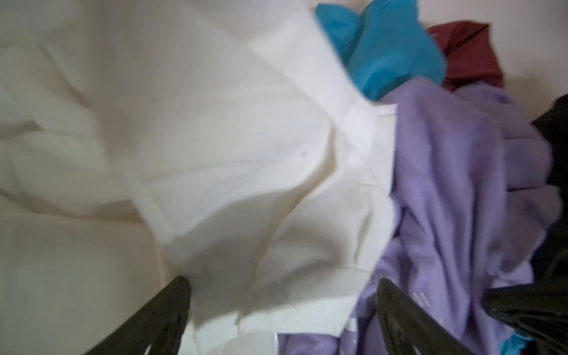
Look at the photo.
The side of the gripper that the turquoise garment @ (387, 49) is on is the right.
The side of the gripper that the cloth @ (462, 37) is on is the right.
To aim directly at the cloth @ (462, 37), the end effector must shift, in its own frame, up.
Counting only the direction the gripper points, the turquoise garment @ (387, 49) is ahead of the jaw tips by 16 centimeters.
